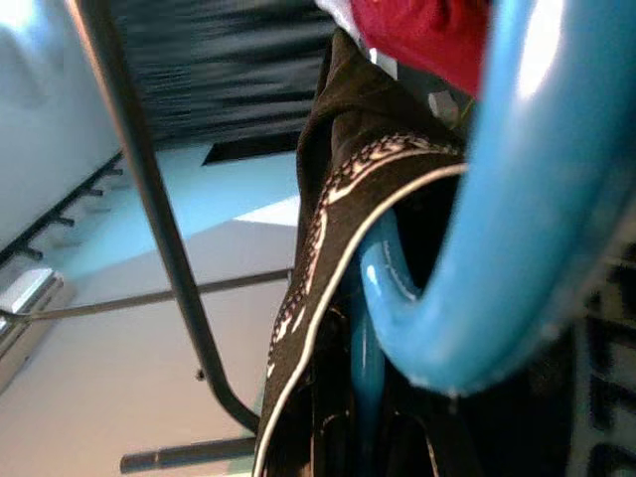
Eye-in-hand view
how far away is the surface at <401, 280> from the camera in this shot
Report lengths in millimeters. approx. 66 millimetres
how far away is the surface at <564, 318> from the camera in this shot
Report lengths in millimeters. approx. 61 millimetres
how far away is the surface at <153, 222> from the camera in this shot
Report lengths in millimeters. approx. 384 millimetres
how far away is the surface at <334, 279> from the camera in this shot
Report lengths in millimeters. approx. 68 millimetres
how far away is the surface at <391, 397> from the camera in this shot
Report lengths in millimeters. approx. 68 millimetres
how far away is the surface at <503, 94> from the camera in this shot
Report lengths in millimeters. approx. 58 millimetres
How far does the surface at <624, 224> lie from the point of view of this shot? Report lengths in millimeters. approx. 59 millimetres
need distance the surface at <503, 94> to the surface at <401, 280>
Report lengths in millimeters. approx. 32 millimetres
